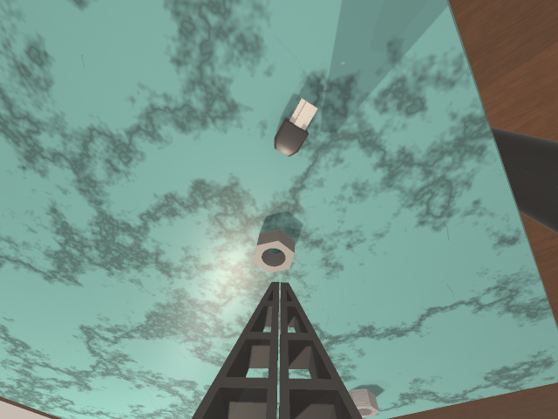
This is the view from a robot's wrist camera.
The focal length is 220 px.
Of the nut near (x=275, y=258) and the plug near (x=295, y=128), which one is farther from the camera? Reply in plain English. Between the plug near (x=295, y=128) and the nut near (x=275, y=258), the object deeper in the scene is the nut.
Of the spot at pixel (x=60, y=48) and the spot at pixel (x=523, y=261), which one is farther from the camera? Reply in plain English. Between the spot at pixel (x=523, y=261) and the spot at pixel (x=60, y=48), the object deeper in the scene is the spot at pixel (x=523, y=261).
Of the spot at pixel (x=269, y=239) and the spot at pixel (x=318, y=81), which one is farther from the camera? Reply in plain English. Between the spot at pixel (x=318, y=81) and the spot at pixel (x=269, y=239), the object deeper in the scene is the spot at pixel (x=269, y=239).
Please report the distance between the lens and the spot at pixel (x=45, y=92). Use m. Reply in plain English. Along the camera's viewing axis, the spot at pixel (x=45, y=92) is 0.148 metres out.
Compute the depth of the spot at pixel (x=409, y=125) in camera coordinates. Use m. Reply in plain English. Relative to the camera, the spot at pixel (x=409, y=125) sits at a depth of 0.147 metres.
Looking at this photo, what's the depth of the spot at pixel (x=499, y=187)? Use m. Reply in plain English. The depth at the spot at pixel (x=499, y=187) is 0.165 metres.
